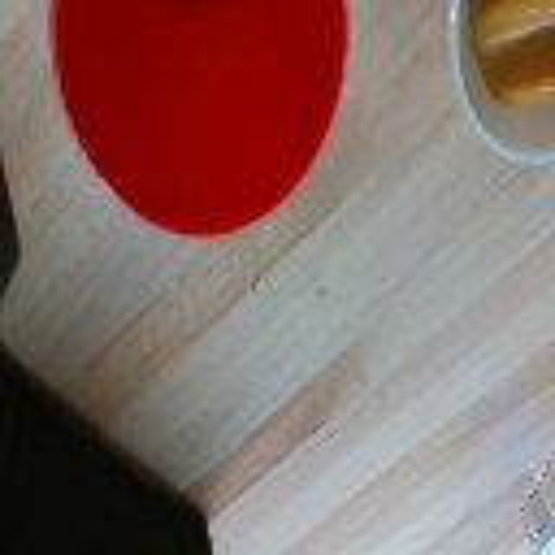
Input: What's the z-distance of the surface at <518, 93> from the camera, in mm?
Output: 225 mm
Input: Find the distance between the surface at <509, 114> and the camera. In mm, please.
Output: 227 mm
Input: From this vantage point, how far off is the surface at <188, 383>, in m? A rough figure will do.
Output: 0.31 m
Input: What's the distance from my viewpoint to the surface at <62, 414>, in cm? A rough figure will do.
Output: 29 cm
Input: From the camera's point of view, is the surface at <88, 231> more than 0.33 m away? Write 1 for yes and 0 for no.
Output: 0
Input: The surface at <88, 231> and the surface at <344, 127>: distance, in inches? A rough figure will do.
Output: 5 in
